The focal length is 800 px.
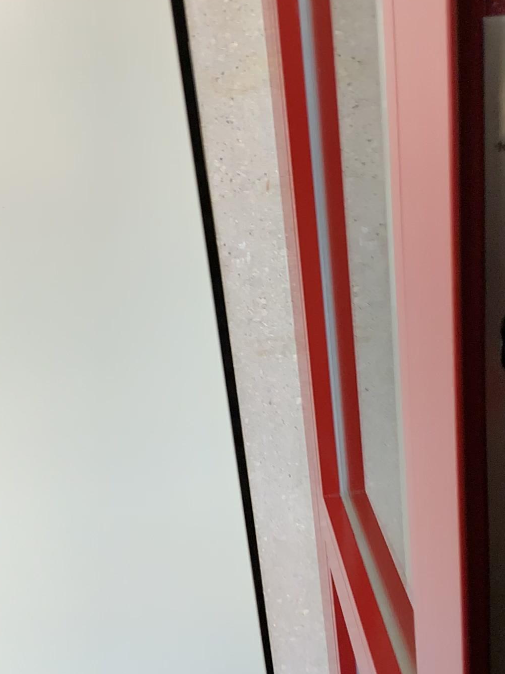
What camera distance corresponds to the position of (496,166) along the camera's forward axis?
0.29 m

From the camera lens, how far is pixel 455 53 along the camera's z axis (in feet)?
0.91

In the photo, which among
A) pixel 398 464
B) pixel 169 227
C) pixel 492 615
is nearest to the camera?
pixel 492 615

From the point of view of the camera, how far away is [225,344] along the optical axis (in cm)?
113

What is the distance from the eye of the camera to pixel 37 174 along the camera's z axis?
102 cm

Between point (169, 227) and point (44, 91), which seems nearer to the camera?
point (44, 91)

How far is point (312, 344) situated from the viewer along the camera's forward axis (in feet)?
2.67

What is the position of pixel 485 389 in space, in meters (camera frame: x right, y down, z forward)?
(0.10, 0.02, 0.33)

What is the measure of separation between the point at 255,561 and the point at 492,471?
32.4 inches

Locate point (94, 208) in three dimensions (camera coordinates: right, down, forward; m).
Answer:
(-0.20, -0.16, 1.03)

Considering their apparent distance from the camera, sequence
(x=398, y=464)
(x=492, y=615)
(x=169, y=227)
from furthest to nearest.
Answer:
1. (x=169, y=227)
2. (x=398, y=464)
3. (x=492, y=615)

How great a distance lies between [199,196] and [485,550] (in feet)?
2.47

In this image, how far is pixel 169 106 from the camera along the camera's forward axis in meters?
1.00

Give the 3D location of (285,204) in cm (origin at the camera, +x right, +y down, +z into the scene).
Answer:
(4, -14, 85)

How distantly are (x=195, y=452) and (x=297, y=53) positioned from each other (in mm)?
621

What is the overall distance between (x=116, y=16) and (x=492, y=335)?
30.9 inches

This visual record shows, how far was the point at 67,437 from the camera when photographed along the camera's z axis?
1.14 m

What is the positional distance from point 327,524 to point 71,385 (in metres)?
0.44

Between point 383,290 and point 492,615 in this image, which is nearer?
point 492,615

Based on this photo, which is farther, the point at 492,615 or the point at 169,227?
the point at 169,227

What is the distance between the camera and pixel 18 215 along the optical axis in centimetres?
103

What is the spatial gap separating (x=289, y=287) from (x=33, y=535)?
584 mm

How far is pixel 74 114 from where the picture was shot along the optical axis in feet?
3.25
